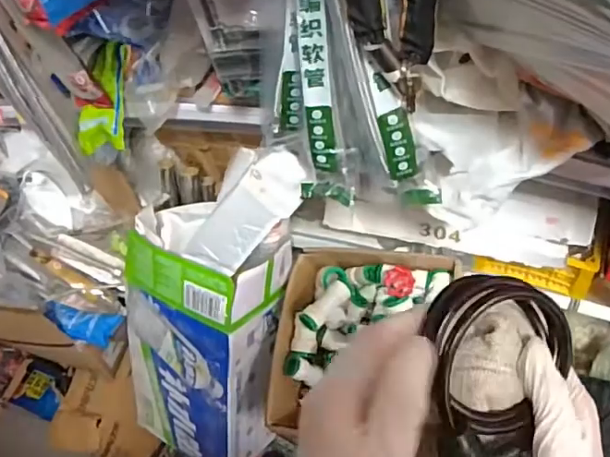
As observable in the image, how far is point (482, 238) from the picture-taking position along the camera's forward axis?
0.88 meters

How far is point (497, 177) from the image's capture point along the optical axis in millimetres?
630

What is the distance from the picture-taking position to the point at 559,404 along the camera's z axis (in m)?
0.28

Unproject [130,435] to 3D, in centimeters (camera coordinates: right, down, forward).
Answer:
(-39.5, 45.4, 116.9)

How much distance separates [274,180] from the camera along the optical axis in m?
0.78

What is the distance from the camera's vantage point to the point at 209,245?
85.7cm

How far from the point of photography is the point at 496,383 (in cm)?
30.2

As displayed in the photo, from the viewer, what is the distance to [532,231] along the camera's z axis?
81.8 cm

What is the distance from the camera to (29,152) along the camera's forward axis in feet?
3.53

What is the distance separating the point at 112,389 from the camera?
116.1cm
